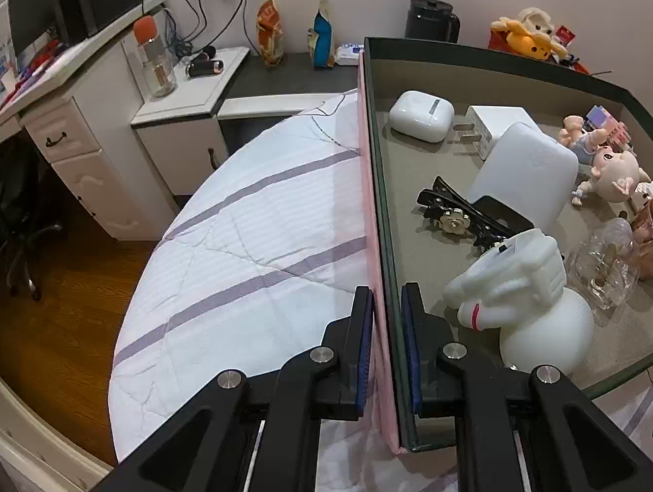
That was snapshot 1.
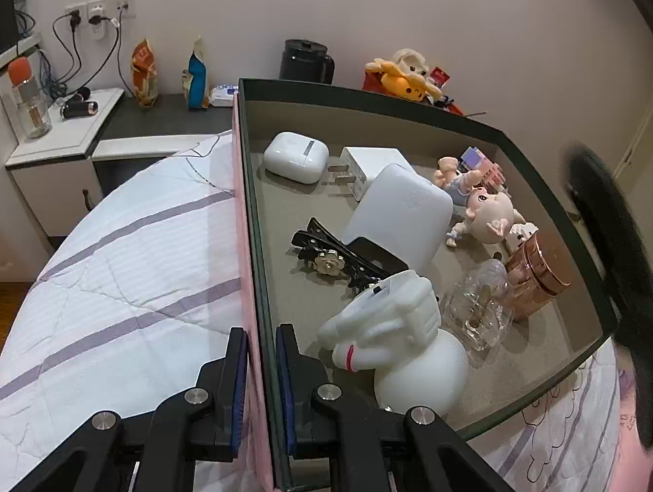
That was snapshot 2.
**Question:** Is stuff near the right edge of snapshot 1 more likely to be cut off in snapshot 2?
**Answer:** no

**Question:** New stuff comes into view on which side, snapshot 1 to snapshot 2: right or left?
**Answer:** right

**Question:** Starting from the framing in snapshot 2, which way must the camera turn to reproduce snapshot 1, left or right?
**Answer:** left

